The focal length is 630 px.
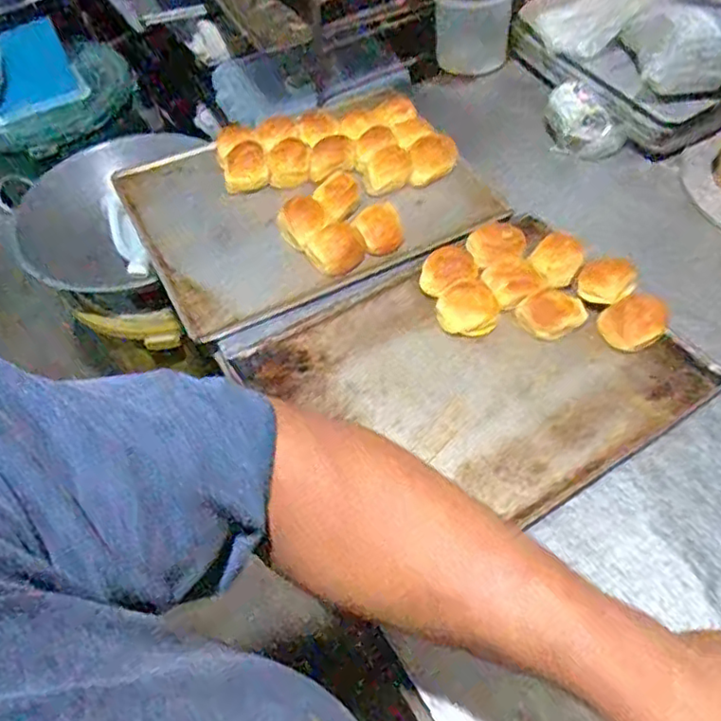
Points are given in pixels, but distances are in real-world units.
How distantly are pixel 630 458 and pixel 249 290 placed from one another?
1.526ft

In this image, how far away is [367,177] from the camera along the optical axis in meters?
0.850

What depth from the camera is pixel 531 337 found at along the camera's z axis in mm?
722

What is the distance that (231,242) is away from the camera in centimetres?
82.0

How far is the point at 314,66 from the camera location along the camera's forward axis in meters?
1.059

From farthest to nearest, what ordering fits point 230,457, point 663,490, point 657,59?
1. point 657,59
2. point 663,490
3. point 230,457

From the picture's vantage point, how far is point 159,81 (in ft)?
5.080

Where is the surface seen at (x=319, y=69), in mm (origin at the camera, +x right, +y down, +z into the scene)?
(-68, -484, 1050)

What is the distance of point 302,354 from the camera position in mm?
710

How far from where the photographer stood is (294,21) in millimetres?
1026

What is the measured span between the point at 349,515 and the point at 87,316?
0.955 metres

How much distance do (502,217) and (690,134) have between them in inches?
12.51

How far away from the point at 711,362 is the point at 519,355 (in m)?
0.215

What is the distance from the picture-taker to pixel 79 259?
45.74 inches

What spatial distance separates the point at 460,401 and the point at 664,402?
0.726 feet

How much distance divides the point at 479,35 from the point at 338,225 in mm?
461

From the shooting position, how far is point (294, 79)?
1083 mm

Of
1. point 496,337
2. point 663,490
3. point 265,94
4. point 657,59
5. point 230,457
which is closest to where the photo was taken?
point 230,457

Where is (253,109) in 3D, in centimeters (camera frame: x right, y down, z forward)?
(-19.5, -45.8, 114.9)

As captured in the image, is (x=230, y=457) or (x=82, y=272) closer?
(x=230, y=457)

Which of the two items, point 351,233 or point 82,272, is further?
point 82,272

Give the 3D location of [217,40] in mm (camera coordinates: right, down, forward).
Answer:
(-280, -627, 1234)

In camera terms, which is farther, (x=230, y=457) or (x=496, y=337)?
(x=496, y=337)
